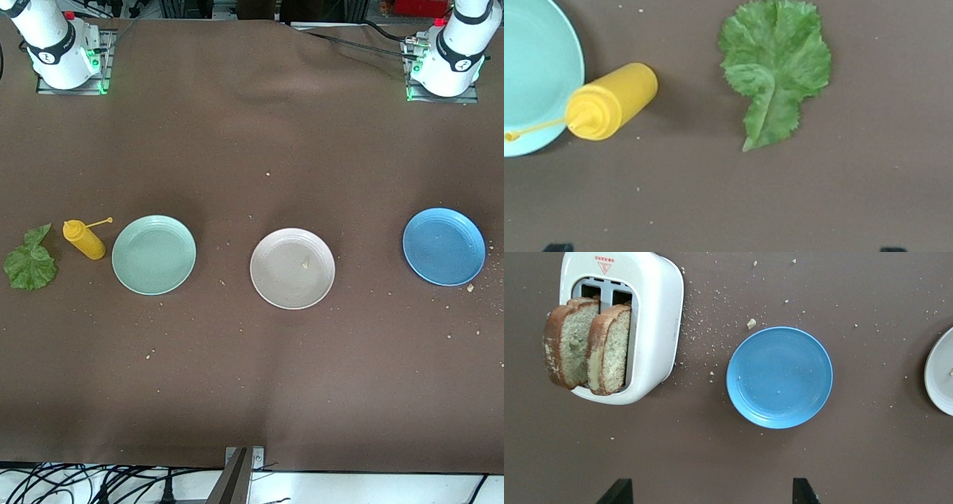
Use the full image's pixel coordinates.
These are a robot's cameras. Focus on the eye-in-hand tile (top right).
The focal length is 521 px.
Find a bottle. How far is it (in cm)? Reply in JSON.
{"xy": [610, 102], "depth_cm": 43.0}
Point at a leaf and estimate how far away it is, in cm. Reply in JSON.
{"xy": [773, 66], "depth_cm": 55.1}
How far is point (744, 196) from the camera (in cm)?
58.8
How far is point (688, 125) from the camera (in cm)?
57.9
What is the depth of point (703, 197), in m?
0.591
